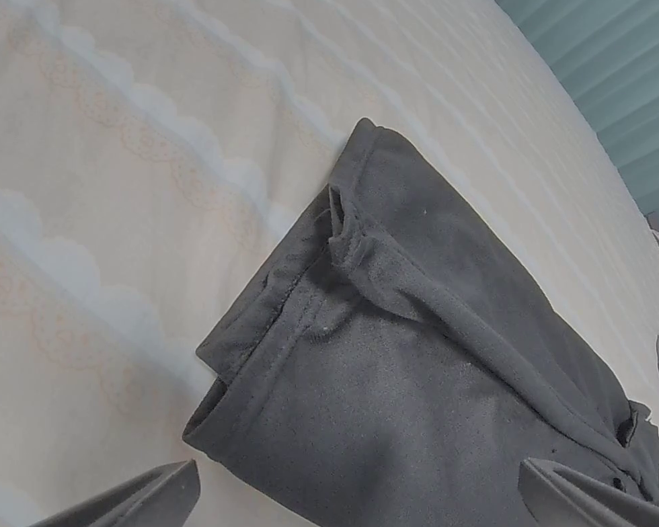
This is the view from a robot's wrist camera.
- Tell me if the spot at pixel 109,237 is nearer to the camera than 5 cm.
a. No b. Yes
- a
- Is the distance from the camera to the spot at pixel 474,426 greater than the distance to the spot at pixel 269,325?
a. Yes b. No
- a
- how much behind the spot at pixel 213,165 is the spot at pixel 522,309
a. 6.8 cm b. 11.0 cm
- a
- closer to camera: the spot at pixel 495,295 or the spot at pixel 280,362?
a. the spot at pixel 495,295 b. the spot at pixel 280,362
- b
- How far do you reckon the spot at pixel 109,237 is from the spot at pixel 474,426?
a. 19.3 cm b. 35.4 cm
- a
